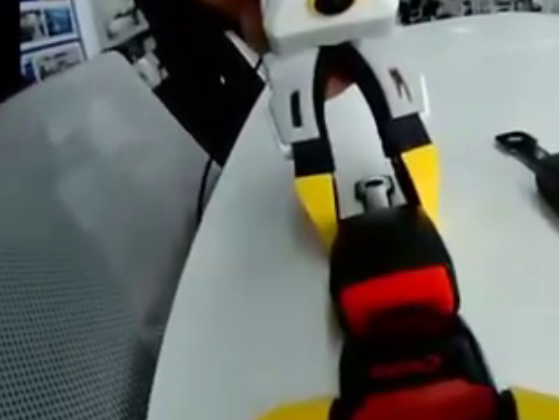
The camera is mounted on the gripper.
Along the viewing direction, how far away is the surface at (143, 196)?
319 millimetres
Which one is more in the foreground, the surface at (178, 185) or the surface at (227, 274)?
The surface at (227, 274)
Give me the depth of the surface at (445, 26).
1166 millimetres
